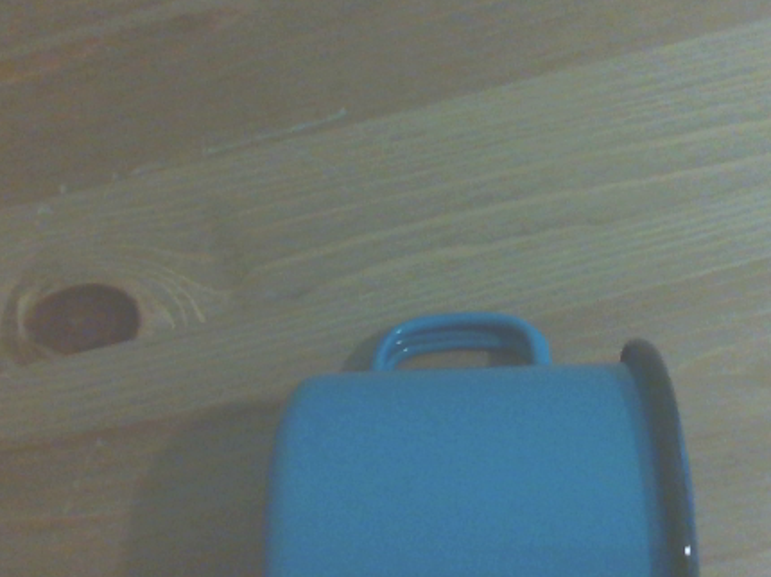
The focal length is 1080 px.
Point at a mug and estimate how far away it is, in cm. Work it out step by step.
Pixel: (485, 547)
Endpoints: (268, 511), (691, 511)
Apparent size = 691 - 268 = 423 px
True size ≈ 8.0 cm
Distance from the camera = focal length × true size / apparent size = 1080 × 8.0 / 423 = 20.4 cm
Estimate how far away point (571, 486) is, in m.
0.205
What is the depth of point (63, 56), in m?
0.335
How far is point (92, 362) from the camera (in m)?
0.306
